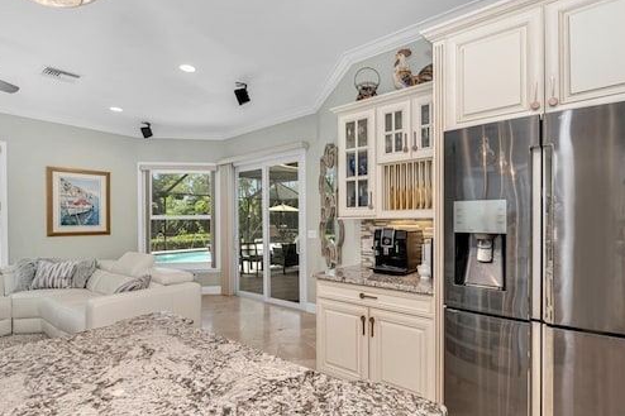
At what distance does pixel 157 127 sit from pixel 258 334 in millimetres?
3901

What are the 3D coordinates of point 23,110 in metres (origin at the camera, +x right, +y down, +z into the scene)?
(-3.90, -1.31, 5.05)

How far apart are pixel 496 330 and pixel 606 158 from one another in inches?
36.6

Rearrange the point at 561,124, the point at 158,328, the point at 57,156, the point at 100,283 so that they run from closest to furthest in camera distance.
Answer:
the point at 158,328
the point at 561,124
the point at 100,283
the point at 57,156

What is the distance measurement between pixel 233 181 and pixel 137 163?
165cm

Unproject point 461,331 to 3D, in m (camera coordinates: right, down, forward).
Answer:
(0.81, 0.67, 1.79)

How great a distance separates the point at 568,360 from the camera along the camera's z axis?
147 centimetres

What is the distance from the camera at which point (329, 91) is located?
4.11m

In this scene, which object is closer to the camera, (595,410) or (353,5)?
(595,410)

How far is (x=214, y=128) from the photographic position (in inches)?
237

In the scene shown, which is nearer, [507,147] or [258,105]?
[507,147]

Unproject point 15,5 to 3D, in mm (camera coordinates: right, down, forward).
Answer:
(-2114, -1445, 2702)

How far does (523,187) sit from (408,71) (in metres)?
1.54

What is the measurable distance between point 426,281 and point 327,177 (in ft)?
7.16

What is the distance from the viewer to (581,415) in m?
1.43

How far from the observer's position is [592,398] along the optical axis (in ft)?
4.60

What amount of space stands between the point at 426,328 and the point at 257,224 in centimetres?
412

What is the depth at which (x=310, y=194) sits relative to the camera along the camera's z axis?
4826mm

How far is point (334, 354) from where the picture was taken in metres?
2.61

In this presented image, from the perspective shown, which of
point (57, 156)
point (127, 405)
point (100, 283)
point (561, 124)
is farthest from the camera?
point (57, 156)

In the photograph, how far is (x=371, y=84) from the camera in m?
3.13

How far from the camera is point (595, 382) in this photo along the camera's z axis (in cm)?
140
